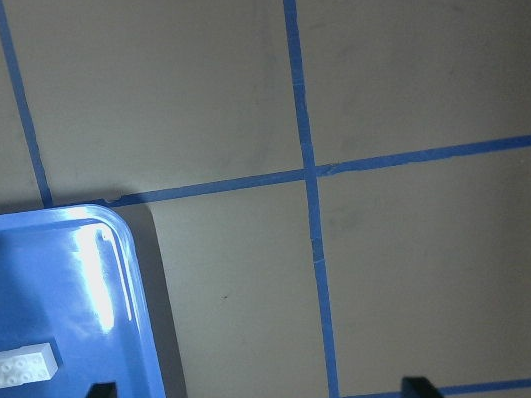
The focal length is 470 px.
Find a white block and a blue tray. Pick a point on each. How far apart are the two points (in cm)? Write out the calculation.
White block: at (27, 364), depth ≈ 46.6 cm
Blue tray: at (1, 282), depth ≈ 46.6 cm
Difference across the image ≈ 8.6 cm
Depth difference = 46.6 − 46.6 = 0.0 cm
Total distance = √(difference across the image² + depth difference²) = √(8.6² + 0.0²) = 8.6 cm
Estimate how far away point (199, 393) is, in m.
0.485
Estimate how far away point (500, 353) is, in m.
0.448
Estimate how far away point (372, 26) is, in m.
0.377
